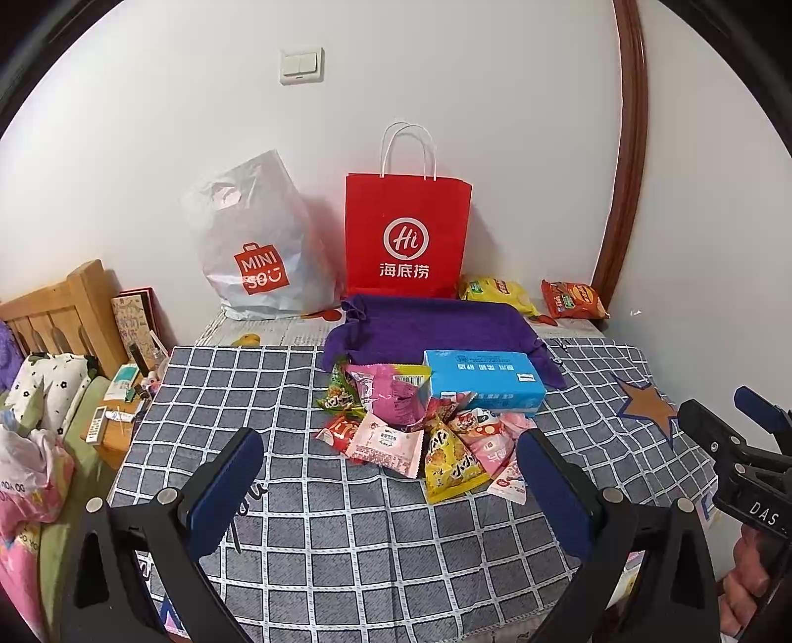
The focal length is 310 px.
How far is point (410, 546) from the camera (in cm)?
23.7
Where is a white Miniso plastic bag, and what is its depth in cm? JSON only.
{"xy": [262, 257], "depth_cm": 49.7}
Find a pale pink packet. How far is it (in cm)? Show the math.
Location: (375, 443)
Edges: (355, 433), (420, 455)
Apparent size = sqrt((420 - 355)^2 + (455 - 433)^2) = 69 px
Actual size: about 7.4 cm
Depth = focal length * actual size / apparent size = 310 * 7.4 / 69 = 33.2 cm
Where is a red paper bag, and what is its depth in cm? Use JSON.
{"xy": [405, 226], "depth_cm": 53.0}
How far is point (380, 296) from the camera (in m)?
0.599
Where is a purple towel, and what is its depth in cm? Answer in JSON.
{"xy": [383, 329], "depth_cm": 55.4}
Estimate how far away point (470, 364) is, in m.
0.384
